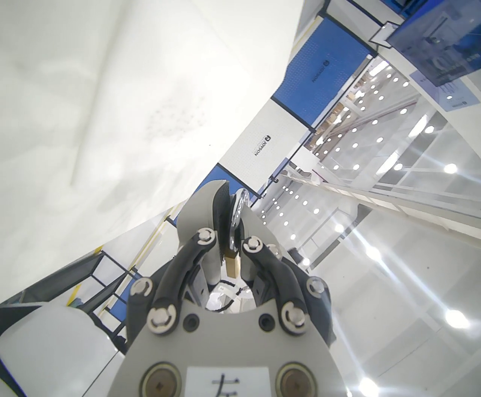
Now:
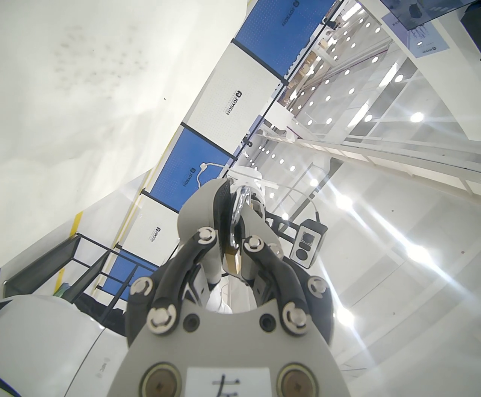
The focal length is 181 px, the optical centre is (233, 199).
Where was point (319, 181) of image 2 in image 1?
[345, 227]
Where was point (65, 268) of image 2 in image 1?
[82, 284]
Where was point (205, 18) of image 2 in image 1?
[252, 86]
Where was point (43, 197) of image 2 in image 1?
[104, 218]
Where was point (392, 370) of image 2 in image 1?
out of view
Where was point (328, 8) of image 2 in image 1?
[357, 66]
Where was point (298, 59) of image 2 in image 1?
[326, 110]
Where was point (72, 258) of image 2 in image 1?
[91, 274]
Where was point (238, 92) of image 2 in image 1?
[267, 137]
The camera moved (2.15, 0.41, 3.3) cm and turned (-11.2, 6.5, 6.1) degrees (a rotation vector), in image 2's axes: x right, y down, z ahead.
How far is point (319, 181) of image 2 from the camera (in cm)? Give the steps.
Match in image 1: (345, 227)
Lens distortion: small
Without the rotation = (345, 227) rotated by (11.2, -6.5, -6.1) degrees = (318, 181)
Shift in x = 318 - 319 = -1 px, too small to triangulate
Estimated depth ≈ 865.9 cm
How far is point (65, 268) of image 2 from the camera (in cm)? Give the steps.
Match in image 1: (82, 284)
Lens distortion: too large to triangulate
Estimated depth ≈ 230.8 cm
